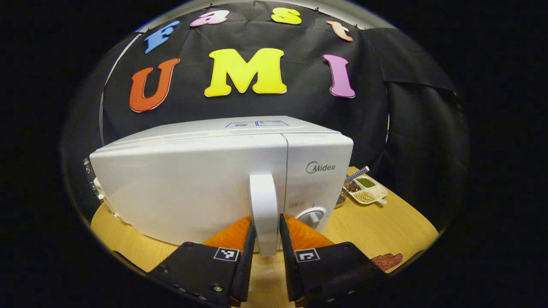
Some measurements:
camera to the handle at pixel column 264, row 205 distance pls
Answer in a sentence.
The z-distance from the camera to the handle at pixel column 264, row 205 is 10.1 centimeters.
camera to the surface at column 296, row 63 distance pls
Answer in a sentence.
The z-distance from the camera to the surface at column 296, row 63 is 48.9 centimeters.
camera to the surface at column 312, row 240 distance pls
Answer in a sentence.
The z-distance from the camera to the surface at column 312, row 240 is 8.1 centimeters.
